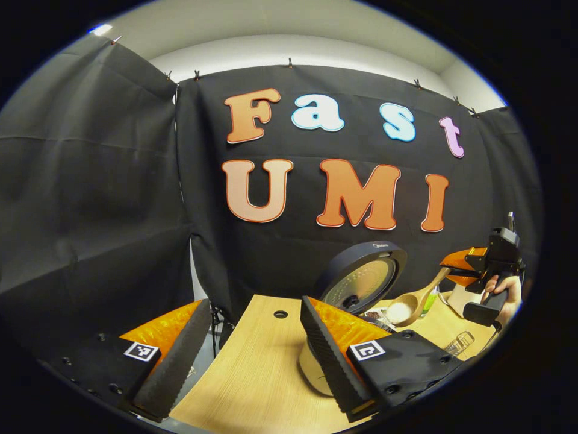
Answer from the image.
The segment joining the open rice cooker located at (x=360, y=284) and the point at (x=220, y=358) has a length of 0.47 meters.
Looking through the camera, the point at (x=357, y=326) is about 0.10 meters away.
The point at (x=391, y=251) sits 0.35 meters from the camera.
